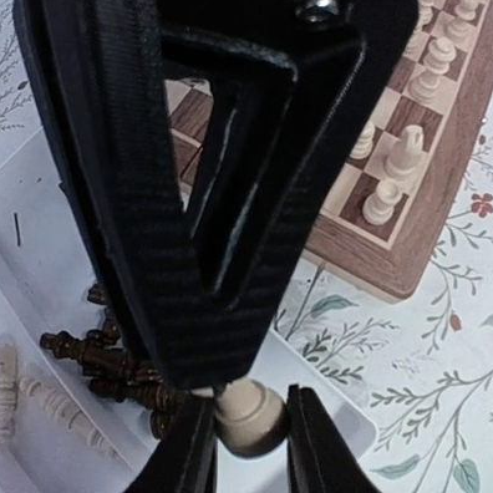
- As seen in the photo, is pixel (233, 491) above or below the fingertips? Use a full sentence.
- Pixel (233, 491) appears below the fingertips in the photo.
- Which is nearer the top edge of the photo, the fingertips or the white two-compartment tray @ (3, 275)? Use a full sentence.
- The white two-compartment tray @ (3, 275) is nearer the top of the photo than the fingertips.
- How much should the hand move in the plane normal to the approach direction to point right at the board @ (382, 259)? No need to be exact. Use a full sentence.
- To center the board @ (382, 259) on the tool axis, the gripper moves 7 centimeters right and 4 centimeters down.
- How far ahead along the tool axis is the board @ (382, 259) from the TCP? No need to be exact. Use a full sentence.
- The approach depth from the fingertips to the board @ (382, 259) is about 11 centimeters.
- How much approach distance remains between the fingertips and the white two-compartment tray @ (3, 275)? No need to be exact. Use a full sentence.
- In the gripper's forward direction, the gap from the tips to the white two-compartment tray @ (3, 275) measures 12 centimeters.
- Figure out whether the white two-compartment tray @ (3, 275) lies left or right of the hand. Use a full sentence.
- In this image, the white two-compartment tray @ (3, 275) sits on the gripper's left.
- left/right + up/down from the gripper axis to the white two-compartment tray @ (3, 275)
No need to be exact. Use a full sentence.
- The in-plane displacement from the gripper axis to the white two-compartment tray @ (3, 275) amounts to 16 centimeters left and 6 centimeters down.
